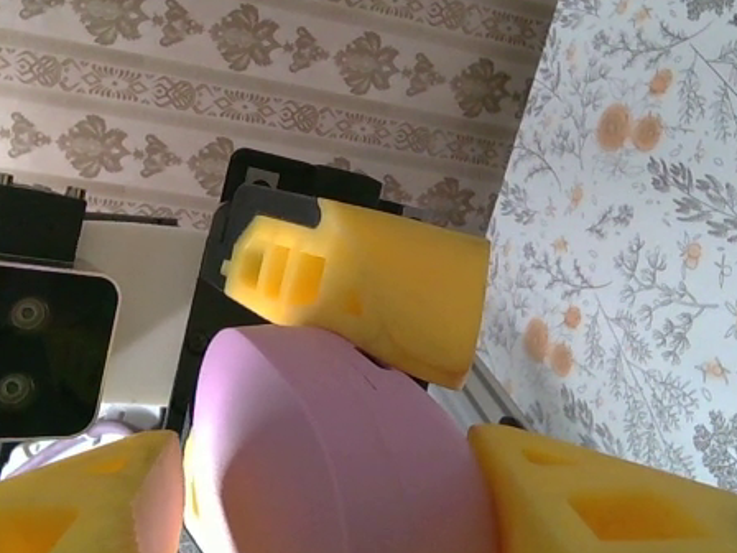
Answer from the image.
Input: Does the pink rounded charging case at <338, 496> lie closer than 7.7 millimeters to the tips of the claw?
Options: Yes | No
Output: No
